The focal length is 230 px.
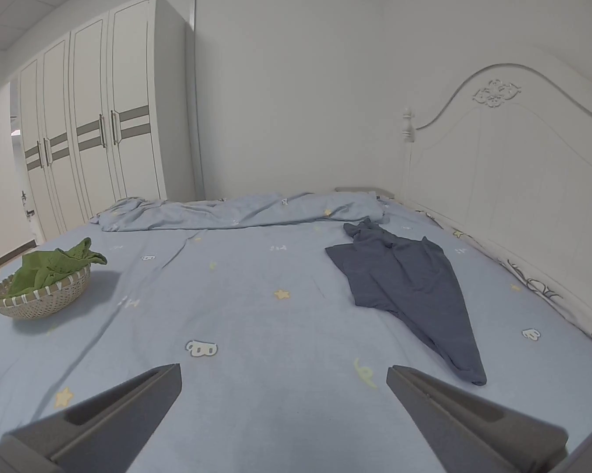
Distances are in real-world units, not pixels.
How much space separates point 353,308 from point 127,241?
845mm

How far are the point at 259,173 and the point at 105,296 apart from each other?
160.2 centimetres

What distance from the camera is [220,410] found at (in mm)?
209

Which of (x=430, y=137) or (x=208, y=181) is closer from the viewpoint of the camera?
(x=430, y=137)

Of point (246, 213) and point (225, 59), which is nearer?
point (246, 213)

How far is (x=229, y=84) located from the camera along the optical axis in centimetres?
160.1

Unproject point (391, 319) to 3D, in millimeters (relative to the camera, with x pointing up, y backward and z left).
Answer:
(-144, -370, -172)

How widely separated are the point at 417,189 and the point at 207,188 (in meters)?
1.615

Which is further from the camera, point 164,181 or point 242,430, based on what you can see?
point 164,181

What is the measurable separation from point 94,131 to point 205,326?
1790mm

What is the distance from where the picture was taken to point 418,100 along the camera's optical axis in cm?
108.2

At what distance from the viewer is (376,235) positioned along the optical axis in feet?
2.301

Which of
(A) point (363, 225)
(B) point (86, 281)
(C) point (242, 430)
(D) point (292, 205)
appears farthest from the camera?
(D) point (292, 205)

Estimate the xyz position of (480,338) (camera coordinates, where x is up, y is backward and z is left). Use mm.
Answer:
(-165, -305, -322)

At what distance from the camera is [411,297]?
40.6 centimetres

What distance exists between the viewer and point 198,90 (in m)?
1.601

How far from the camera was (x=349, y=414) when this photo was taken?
0.690 ft

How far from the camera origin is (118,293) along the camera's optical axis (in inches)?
16.57

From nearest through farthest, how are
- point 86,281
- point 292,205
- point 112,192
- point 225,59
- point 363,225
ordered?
1. point 86,281
2. point 363,225
3. point 292,205
4. point 112,192
5. point 225,59

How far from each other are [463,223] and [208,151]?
183.4cm

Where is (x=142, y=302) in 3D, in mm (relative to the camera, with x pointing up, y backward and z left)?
(-133, -399, 320)

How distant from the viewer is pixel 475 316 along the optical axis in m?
0.358

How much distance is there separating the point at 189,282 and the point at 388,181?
1.667 m
